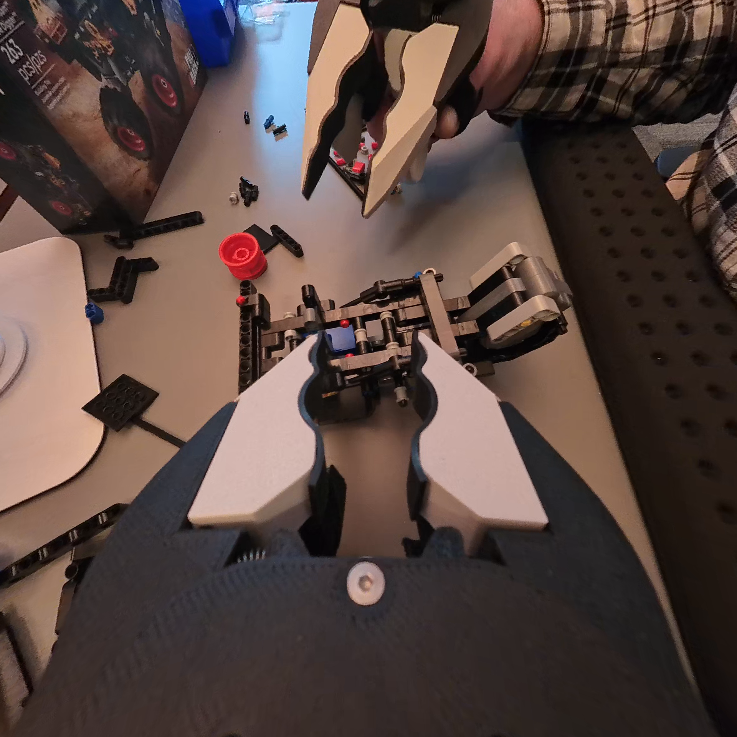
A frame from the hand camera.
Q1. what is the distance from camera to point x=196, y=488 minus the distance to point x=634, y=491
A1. -112 mm

